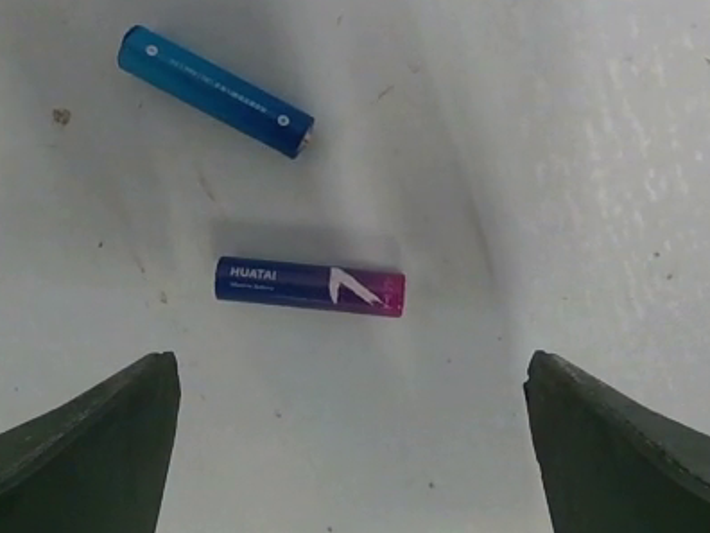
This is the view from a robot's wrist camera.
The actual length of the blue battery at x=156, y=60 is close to 43mm.
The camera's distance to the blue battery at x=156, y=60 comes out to 147mm.
